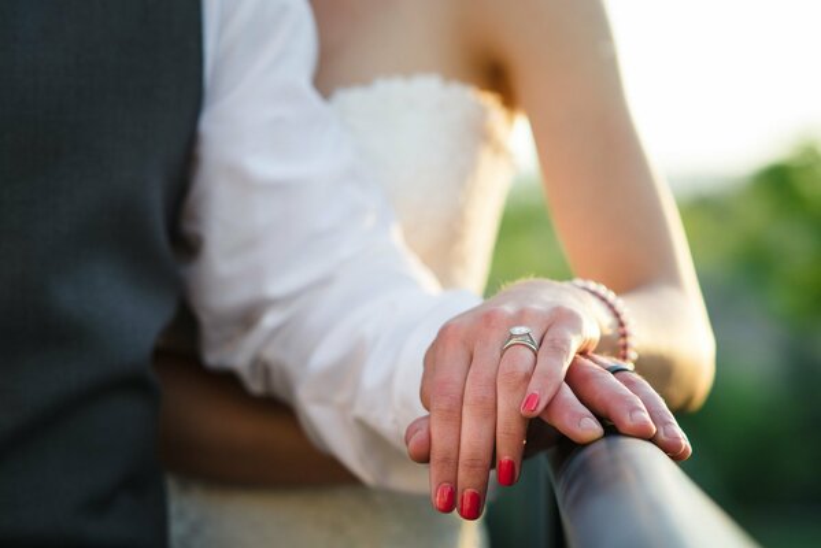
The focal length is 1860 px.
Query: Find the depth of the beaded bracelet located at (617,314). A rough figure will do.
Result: 38 in.
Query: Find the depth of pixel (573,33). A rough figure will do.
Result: 48 in.
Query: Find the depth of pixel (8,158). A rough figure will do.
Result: 40 in.
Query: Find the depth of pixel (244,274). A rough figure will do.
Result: 45 in.
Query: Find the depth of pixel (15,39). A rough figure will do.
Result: 40 in.
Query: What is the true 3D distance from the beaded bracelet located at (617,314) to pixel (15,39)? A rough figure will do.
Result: 14 in.
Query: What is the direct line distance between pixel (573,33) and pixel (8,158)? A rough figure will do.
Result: 16 in.
